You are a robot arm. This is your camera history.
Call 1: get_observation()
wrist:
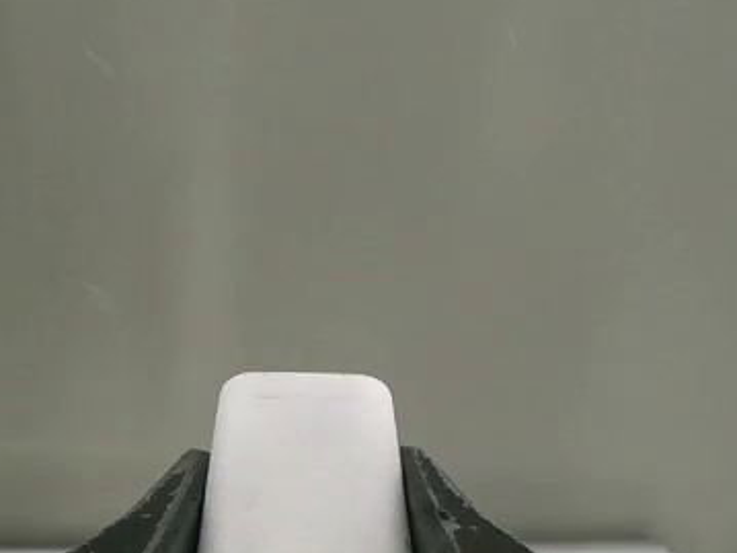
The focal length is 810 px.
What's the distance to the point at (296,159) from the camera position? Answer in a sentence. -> It's 0.325 m away.
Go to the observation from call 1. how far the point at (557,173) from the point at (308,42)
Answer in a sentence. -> I'd say 0.117 m.
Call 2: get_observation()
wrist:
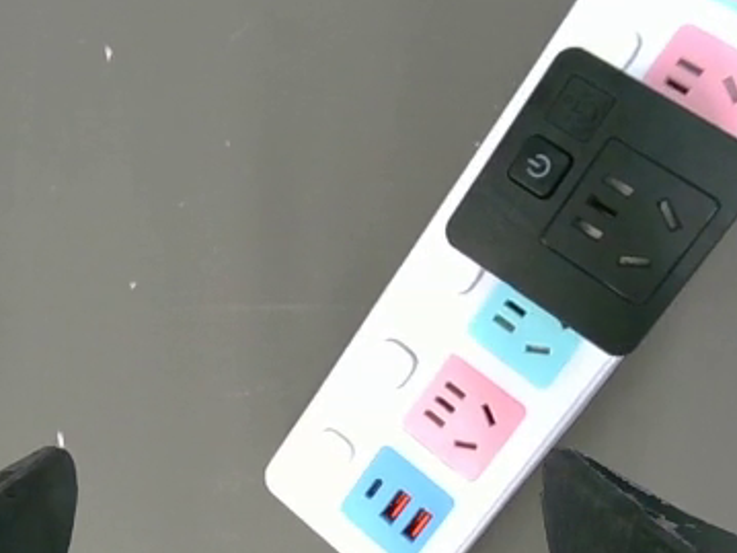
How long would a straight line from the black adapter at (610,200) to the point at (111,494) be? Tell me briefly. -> About 0.278 m apart.
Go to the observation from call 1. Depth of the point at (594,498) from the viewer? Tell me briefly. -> Approximately 0.356 m.
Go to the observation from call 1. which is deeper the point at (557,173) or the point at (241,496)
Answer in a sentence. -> The point at (557,173) is the more distant one.
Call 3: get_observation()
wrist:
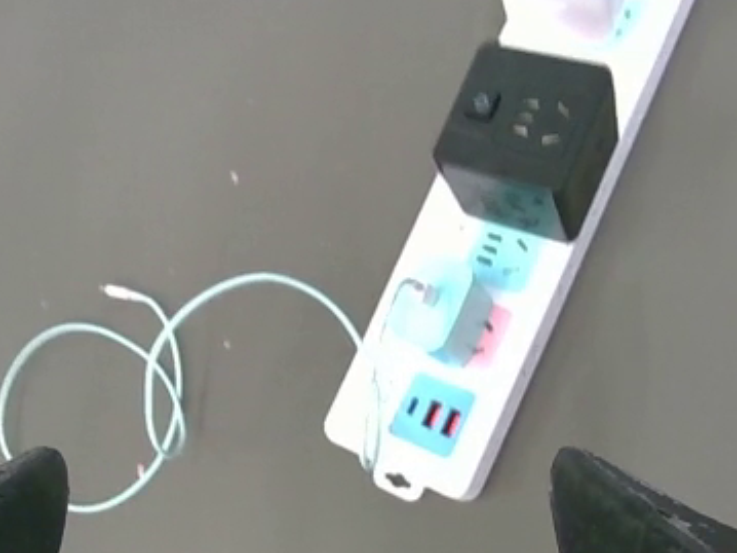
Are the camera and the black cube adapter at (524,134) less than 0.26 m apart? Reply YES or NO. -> NO
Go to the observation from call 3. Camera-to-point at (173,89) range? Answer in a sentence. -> The depth is 0.541 m.
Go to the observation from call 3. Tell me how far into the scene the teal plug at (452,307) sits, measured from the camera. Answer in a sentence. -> Its depth is about 0.351 m.
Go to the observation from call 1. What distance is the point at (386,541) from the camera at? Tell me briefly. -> About 0.105 m from the camera.
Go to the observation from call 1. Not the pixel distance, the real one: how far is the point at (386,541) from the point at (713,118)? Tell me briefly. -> About 0.321 m.
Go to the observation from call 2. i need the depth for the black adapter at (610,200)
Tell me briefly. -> Roughly 0.204 m from the viewpoint.
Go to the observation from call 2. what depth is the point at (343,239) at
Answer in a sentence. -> I'd say 0.329 m.
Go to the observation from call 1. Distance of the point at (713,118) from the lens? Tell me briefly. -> 0.370 m.
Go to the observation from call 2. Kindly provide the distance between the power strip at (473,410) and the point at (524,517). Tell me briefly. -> Looks like 0.055 m.
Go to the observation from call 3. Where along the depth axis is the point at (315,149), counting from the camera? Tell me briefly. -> Roughly 0.484 m from the viewpoint.
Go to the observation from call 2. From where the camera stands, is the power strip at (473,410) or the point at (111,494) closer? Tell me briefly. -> The power strip at (473,410), I think.
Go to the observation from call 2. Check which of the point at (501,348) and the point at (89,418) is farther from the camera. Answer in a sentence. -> The point at (89,418) is the farther one.
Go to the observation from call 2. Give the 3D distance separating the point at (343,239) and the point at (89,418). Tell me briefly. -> Looks like 0.158 m.
